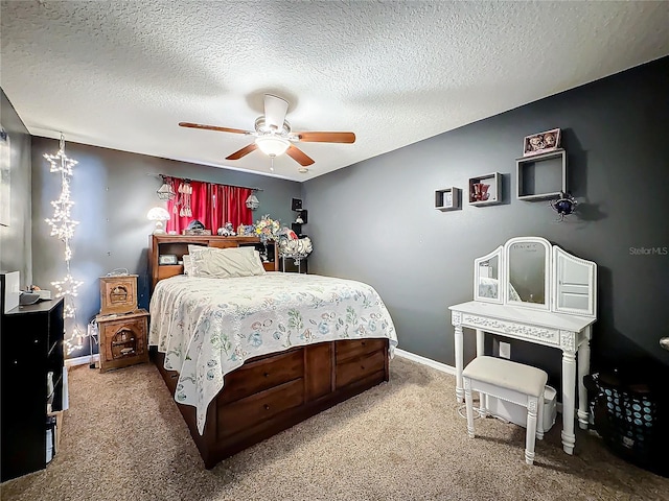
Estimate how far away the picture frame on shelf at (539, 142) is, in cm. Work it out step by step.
Endpoints: (523, 147), (561, 138)
Physical size ≈ 31.1 cm
Size in pixels = √((561 - 523)² + (147 - 138)²) = 39 px
Focal length ≈ 280 px
Distance = focal length · physical size / size in pixels = 280 · 31.1 / 39 = 223.3 cm
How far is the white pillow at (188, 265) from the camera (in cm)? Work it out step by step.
Endpoints: (186, 254), (188, 275)
Physical size ≈ 26.4 cm
Size in pixels = √((188 - 186)² + (275 - 254)²) = 21 px
Distance = focal length · physical size / size in pixels = 280 · 26.4 / 21 = 352.0 cm
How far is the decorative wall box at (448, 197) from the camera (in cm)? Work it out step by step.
Endpoints: (434, 199), (461, 199)
Physical size ≈ 28.5 cm
Size in pixels = 461 - 434 = 27 px
Distance = focal length · physical size / size in pixels = 280 · 28.5 / 27 = 295.6 cm
